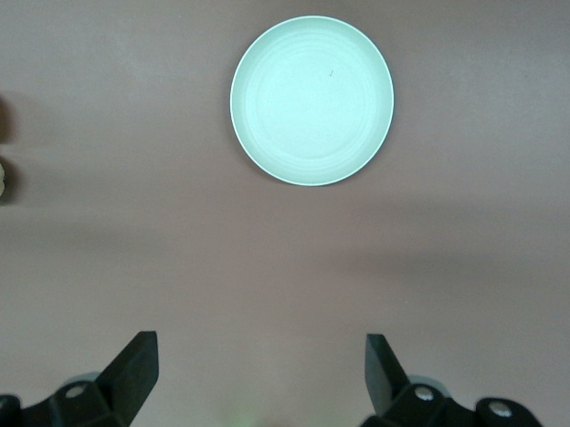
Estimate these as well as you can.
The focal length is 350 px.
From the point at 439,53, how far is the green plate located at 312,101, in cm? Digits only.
19
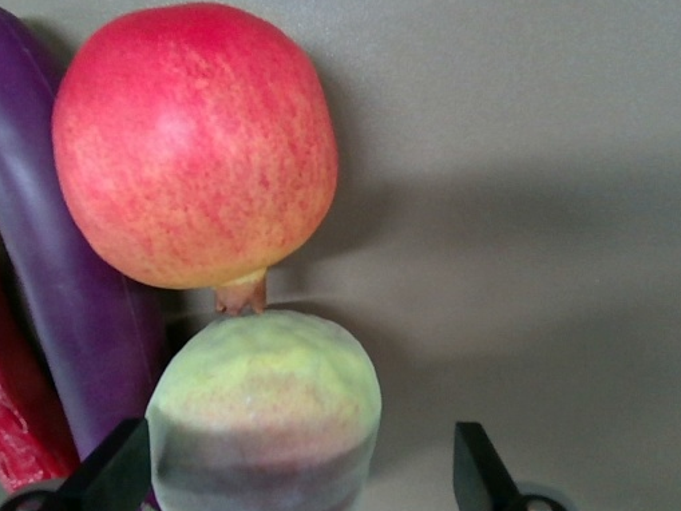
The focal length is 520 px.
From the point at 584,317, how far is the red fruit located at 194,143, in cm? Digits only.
15
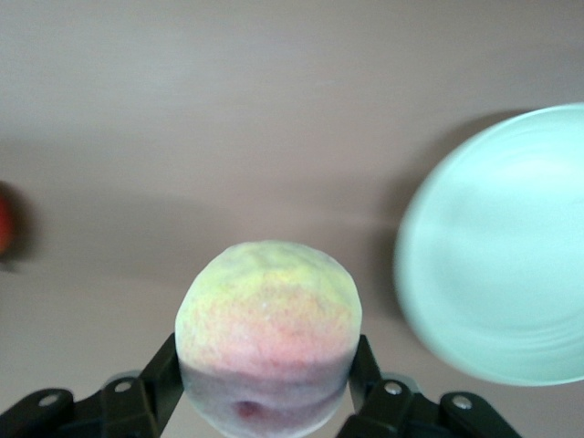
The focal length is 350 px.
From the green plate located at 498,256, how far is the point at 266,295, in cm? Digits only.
25
